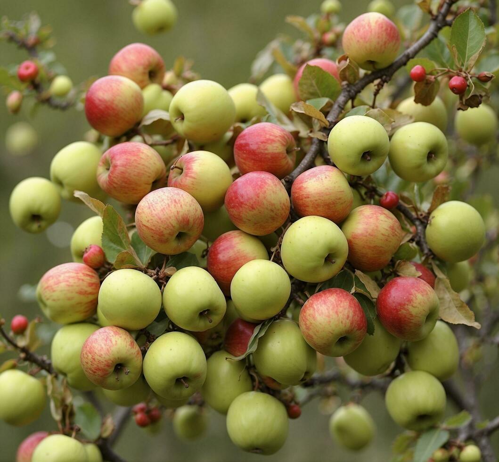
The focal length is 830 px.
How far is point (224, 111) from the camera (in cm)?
79.1
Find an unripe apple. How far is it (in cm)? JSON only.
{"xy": [169, 220], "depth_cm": 70.5}
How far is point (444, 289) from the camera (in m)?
0.770
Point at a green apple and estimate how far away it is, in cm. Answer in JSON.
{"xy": [72, 353], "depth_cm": 75.3}
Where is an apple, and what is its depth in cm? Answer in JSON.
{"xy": [130, 171], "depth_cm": 75.8}
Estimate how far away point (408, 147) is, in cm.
77.4
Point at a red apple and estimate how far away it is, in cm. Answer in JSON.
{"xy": [257, 203], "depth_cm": 71.2}
